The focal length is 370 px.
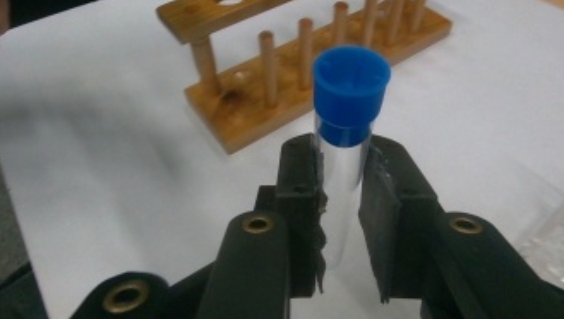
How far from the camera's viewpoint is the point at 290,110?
0.274 meters

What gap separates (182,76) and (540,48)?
32.4cm

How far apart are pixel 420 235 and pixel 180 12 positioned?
207mm

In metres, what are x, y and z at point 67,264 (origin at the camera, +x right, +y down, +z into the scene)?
(-0.123, 0.061, 0.223)

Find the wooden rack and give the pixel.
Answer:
[318,36]

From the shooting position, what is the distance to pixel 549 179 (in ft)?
0.787

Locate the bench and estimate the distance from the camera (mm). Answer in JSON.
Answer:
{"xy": [496, 86], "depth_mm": 297}

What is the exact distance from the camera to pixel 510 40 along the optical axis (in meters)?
0.333

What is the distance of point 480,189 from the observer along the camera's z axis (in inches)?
9.41

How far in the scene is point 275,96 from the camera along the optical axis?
26.6 centimetres

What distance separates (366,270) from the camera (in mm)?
211

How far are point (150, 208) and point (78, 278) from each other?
0.054 metres

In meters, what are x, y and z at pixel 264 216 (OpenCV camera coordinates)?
(-0.003, 0.011, 0.074)

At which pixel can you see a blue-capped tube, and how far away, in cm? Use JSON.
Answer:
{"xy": [347, 114], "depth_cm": 6.4}

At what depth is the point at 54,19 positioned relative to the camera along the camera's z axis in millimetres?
388

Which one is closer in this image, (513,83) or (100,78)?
(513,83)

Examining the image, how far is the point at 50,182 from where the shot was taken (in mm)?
260

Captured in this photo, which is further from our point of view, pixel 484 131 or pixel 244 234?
pixel 484 131

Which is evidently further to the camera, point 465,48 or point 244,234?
point 465,48

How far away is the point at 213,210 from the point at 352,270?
0.093 m
